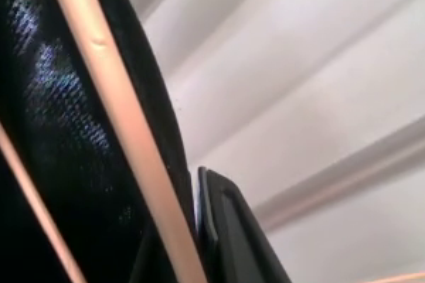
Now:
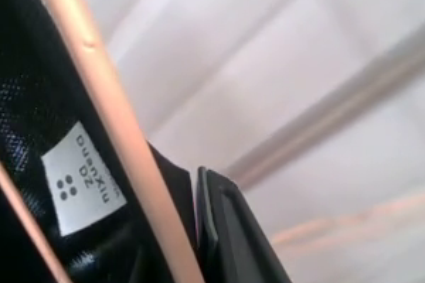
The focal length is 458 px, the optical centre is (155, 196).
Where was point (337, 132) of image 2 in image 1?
out of view
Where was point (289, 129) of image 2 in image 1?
[383, 147]
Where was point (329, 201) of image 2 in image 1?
[419, 230]
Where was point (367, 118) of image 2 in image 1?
out of view
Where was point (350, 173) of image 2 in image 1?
out of view
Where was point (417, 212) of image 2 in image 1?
out of view
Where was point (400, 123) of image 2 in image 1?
out of view
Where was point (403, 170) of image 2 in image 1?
out of view
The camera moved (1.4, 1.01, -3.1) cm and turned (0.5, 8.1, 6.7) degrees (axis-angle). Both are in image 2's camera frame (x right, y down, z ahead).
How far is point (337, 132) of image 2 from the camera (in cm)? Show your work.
Same point in image 1: out of view, so can't triangulate
Depth: about 82.4 cm
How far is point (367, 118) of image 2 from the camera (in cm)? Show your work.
Same point in image 1: out of view, so can't triangulate
Depth: about 78.1 cm
